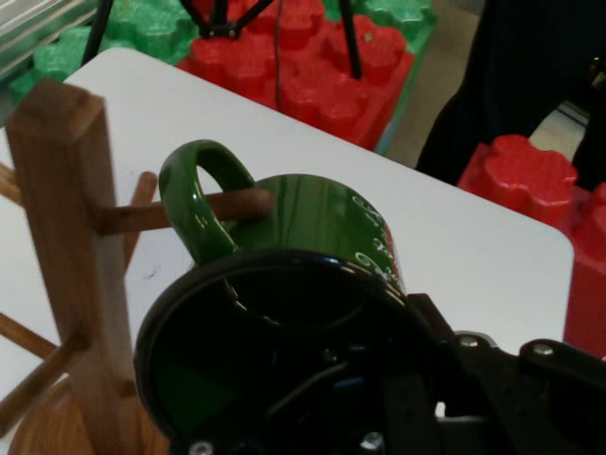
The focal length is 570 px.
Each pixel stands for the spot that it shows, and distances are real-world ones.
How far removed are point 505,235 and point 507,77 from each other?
0.287 meters

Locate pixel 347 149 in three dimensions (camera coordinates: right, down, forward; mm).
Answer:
(51, -92, 675)

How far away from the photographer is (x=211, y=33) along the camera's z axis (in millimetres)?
850

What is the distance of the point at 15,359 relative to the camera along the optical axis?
450mm

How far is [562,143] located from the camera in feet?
5.639

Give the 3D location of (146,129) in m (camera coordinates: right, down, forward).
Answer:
(-0.174, -0.108, 0.638)

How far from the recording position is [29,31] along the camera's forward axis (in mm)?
750

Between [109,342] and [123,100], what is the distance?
0.460 metres

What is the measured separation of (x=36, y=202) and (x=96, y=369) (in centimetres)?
11.6

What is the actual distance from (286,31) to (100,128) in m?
0.784

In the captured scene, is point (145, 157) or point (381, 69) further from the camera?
point (381, 69)

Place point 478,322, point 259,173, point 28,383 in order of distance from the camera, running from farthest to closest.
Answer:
point 259,173 > point 478,322 > point 28,383

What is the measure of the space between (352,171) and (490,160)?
0.767 feet

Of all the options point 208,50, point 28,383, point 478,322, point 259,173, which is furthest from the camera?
point 208,50

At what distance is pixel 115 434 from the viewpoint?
0.333 meters

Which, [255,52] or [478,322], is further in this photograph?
[255,52]

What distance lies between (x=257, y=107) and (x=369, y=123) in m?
0.212

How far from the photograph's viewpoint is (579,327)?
82.2 cm

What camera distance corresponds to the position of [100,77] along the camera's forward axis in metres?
0.681

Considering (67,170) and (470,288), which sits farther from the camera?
(470,288)

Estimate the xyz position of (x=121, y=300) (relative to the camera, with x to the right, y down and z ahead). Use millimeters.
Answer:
(-82, 34, 261)

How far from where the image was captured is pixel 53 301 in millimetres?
232

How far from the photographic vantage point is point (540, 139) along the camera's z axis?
1712 mm
